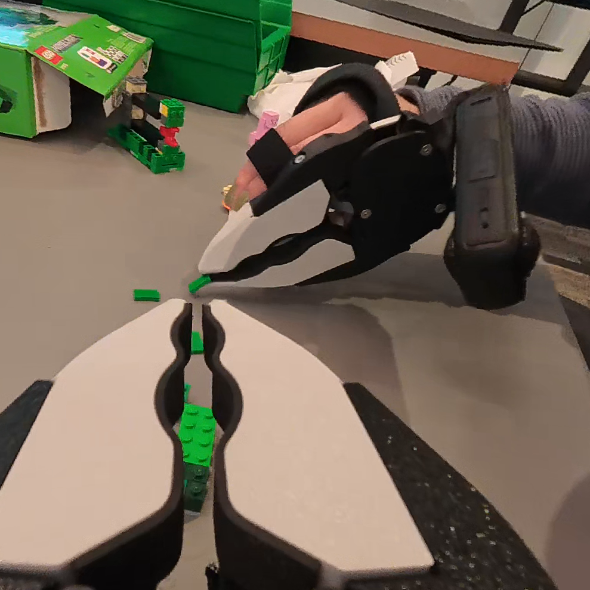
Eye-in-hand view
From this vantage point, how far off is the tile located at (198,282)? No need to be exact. 12 inches
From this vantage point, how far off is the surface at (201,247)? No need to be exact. 14 inches
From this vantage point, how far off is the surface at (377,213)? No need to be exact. 11 inches
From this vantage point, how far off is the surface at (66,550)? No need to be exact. 2 inches
